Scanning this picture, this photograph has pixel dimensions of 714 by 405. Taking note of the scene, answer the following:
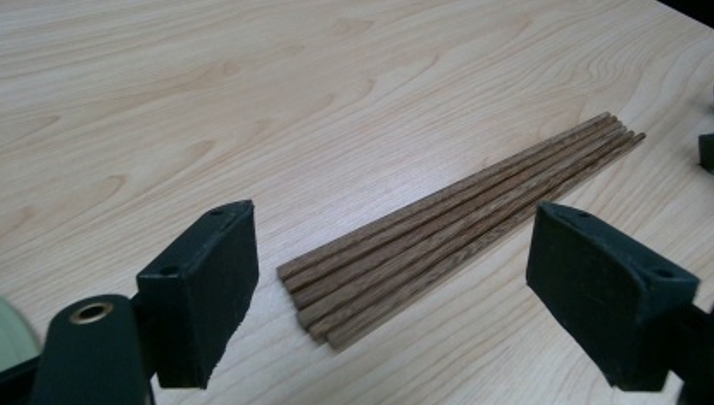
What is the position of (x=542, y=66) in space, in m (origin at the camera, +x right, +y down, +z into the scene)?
(0.147, -0.108, 0.296)

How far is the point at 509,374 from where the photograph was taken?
0.159m

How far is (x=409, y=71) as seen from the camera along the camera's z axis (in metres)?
0.273

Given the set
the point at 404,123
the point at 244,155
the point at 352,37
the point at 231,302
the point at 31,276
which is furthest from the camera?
the point at 352,37

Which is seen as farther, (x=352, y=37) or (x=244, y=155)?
(x=352, y=37)

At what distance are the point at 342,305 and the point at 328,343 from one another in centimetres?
1.7

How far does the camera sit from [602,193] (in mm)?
224

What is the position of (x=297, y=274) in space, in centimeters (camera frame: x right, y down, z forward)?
(-2.7, 3.3, 17.2)

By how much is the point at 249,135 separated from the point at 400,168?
3.64 inches

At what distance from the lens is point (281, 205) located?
7.72 inches

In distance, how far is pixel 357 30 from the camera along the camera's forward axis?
298 mm

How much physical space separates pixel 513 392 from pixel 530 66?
0.243 meters

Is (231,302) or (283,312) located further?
(283,312)

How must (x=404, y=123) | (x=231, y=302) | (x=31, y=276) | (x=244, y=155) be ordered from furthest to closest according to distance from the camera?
1. (x=404, y=123)
2. (x=244, y=155)
3. (x=31, y=276)
4. (x=231, y=302)

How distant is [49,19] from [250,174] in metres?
0.210

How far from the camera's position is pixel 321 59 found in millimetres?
271

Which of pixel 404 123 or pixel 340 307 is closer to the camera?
pixel 340 307

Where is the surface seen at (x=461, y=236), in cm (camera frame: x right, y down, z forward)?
(5.3, 1.7, 19.0)

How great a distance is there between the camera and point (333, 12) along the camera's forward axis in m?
0.309

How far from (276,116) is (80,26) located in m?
0.169

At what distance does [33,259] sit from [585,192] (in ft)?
0.954

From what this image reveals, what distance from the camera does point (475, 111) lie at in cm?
25.5

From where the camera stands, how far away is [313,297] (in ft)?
0.540
